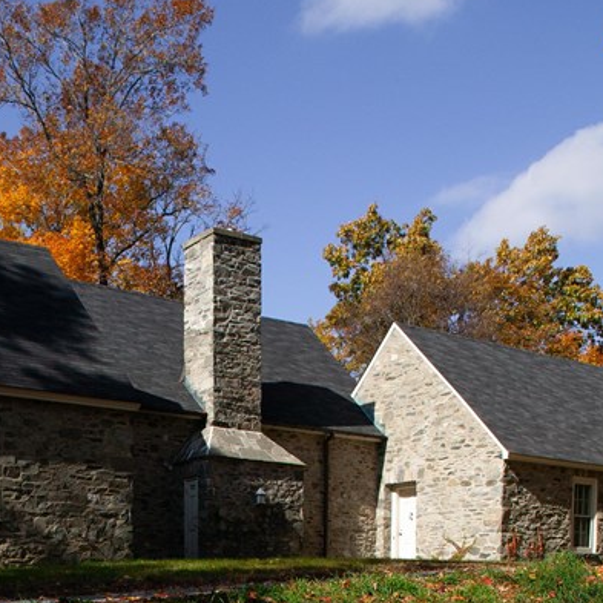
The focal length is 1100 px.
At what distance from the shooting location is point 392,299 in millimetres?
40809

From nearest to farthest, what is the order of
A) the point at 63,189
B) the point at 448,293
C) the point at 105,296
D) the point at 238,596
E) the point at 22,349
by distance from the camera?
the point at 238,596 → the point at 22,349 → the point at 105,296 → the point at 63,189 → the point at 448,293

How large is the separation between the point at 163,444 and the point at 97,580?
6.96 m

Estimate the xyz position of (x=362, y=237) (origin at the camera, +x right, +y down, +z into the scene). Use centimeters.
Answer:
(257, -269, 4655)

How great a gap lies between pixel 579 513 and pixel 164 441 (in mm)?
9288

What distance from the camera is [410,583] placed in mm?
11410

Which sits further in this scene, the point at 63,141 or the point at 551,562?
the point at 63,141

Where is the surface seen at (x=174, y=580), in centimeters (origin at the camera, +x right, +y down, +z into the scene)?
(-148, 325, 1260)

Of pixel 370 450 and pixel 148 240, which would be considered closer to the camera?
pixel 370 450

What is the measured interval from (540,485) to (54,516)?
33.7 feet

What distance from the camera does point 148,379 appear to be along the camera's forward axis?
20.2 m

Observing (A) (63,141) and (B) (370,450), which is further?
(A) (63,141)

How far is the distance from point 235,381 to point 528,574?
8.65 m

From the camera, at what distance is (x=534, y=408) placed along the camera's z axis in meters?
24.5

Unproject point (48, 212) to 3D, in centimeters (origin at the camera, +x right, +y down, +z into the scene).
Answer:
(-721, -253, 3141)

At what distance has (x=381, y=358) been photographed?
986 inches

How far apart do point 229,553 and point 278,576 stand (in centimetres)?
539

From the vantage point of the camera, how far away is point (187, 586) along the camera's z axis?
476 inches

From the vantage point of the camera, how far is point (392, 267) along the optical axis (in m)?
41.6

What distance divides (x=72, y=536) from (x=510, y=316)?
28579mm

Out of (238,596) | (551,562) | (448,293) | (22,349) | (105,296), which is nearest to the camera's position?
(238,596)

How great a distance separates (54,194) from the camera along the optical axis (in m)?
31.2

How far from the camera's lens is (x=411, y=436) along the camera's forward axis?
23.4m
